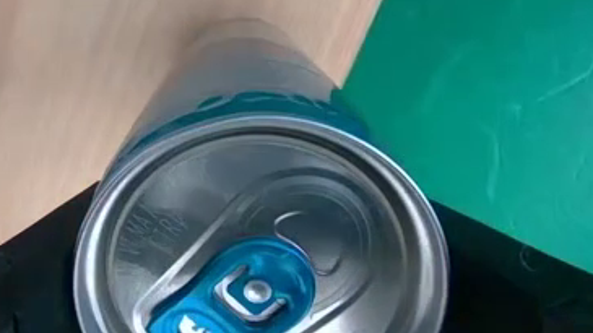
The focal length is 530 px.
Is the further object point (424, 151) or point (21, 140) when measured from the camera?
point (424, 151)

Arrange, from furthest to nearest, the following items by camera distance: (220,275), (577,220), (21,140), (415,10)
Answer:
(577,220) > (415,10) > (21,140) > (220,275)

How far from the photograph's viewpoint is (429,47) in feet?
0.861

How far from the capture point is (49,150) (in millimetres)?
200

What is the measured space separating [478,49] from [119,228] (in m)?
0.232

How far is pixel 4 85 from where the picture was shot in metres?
0.186

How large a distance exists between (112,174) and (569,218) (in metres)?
0.300

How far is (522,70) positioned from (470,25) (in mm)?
37

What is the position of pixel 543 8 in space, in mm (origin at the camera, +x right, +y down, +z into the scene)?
(115, -75, 265)

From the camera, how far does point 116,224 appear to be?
0.246 ft

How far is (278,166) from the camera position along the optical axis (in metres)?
0.077

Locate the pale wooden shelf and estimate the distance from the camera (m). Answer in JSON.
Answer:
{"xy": [98, 8], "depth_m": 0.182}

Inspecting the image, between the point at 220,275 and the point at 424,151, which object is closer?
the point at 220,275

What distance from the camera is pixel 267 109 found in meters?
0.074

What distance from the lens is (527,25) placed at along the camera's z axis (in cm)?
26.7

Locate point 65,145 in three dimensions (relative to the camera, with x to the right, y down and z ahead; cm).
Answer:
(-9.2, -0.8, 20.0)

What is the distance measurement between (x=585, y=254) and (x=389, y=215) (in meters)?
0.290

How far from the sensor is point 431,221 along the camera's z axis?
0.079m
